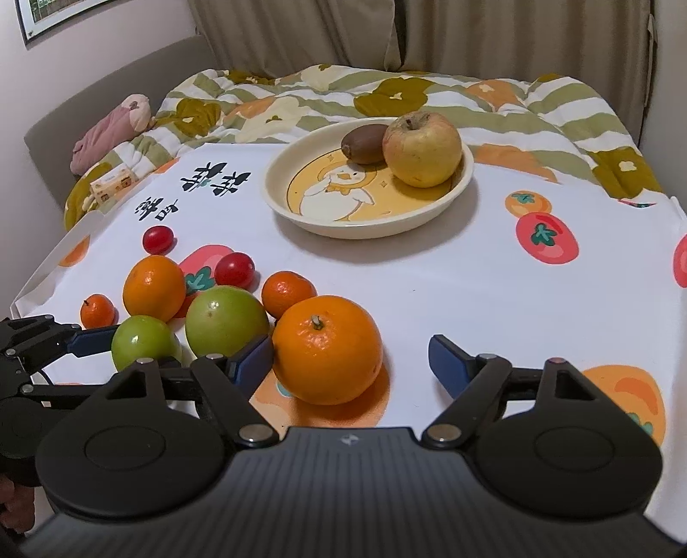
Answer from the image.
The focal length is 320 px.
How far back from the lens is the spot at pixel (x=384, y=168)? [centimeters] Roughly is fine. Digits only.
32
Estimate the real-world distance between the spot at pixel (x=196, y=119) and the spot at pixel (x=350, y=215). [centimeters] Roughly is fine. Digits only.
109
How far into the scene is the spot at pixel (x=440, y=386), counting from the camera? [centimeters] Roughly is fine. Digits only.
17
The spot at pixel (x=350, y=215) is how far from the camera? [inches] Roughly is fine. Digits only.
11
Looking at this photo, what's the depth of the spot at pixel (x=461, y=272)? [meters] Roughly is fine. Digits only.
0.22
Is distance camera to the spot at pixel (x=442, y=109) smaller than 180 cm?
Yes
